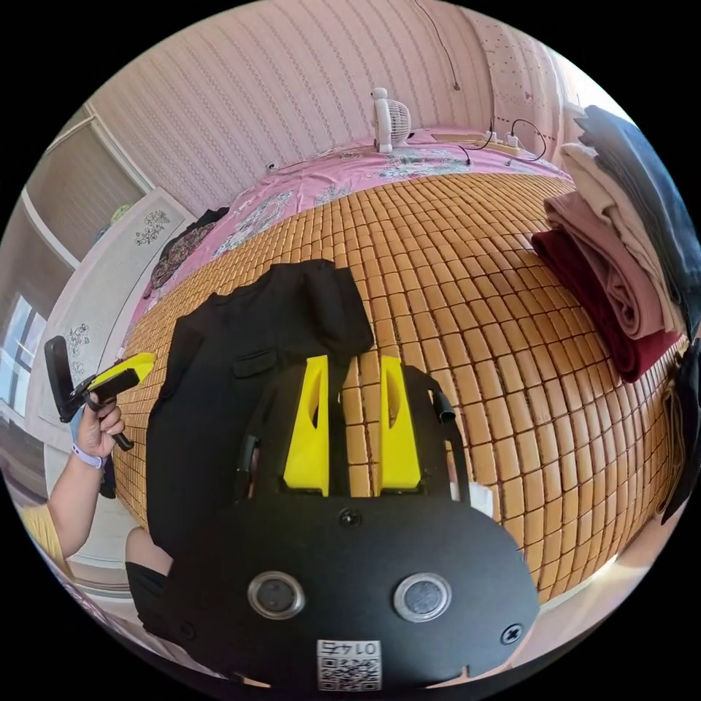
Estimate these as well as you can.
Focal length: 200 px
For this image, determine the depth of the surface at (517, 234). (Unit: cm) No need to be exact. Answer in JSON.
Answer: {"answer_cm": 21}
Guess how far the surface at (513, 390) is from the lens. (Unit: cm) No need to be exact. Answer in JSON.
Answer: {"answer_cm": 15}
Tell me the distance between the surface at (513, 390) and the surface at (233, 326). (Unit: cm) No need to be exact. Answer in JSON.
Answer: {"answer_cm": 38}
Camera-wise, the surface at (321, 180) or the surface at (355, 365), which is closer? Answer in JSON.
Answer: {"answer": "surface at (355, 365)"}
